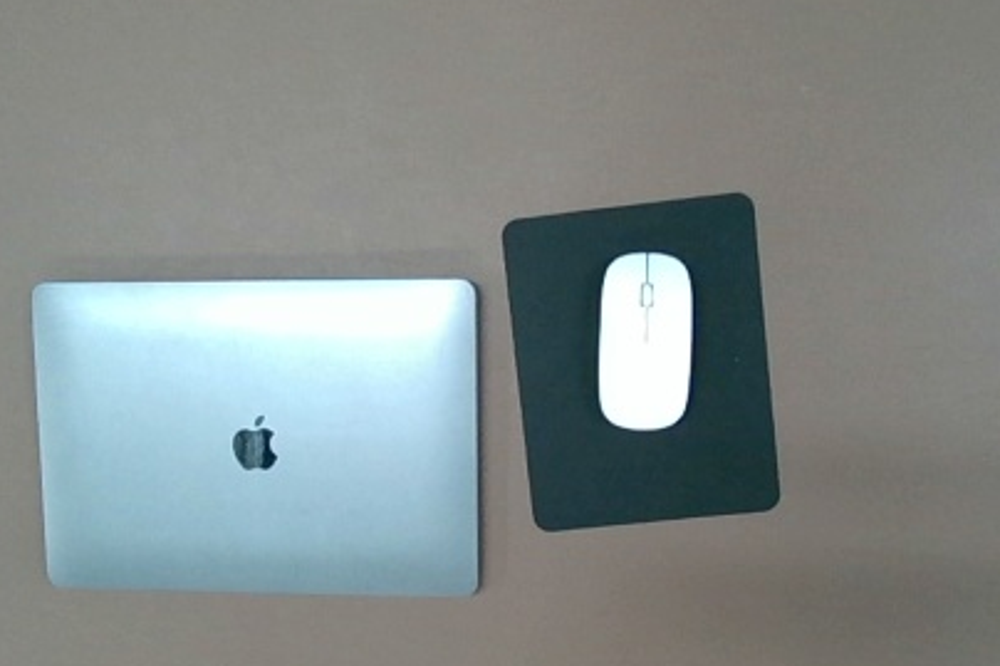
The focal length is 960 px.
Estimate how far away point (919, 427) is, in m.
0.625
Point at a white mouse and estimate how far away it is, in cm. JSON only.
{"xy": [644, 305], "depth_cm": 61.0}
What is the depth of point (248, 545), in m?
0.655
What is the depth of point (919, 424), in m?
0.625
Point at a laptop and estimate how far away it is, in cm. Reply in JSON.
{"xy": [248, 436], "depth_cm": 64.7}
